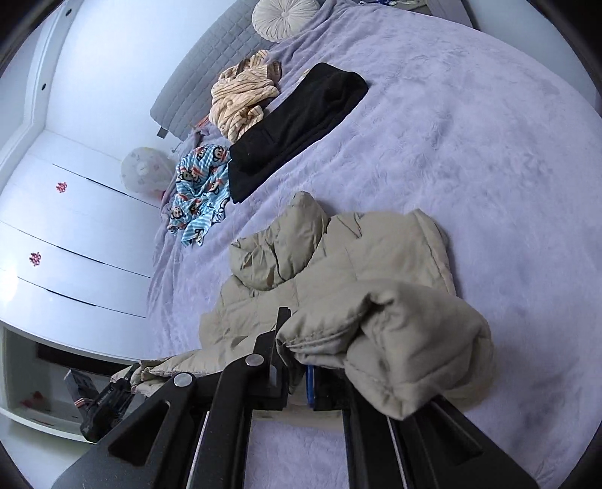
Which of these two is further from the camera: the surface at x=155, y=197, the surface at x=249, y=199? surface at x=155, y=197
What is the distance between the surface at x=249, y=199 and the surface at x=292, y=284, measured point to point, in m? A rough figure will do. 0.33
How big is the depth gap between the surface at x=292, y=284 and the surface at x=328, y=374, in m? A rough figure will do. 0.27
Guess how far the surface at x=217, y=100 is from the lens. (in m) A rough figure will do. 0.81
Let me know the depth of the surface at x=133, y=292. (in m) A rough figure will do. 1.64
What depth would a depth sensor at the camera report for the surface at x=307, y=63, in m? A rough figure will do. 0.67
